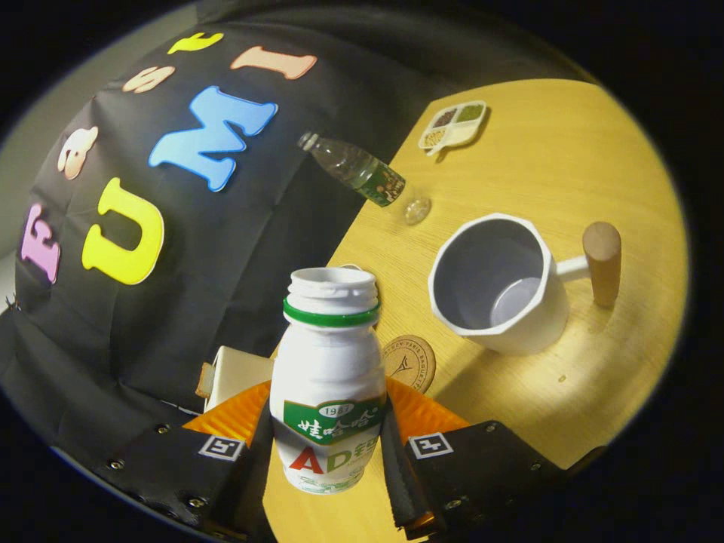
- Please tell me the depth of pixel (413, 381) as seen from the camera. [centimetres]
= 22.3
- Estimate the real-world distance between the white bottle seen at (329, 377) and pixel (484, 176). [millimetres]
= 350
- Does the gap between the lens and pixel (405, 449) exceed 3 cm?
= yes
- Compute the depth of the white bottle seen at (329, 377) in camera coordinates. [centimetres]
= 8.8
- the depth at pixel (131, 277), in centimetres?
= 49.0
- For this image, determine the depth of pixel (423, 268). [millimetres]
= 319
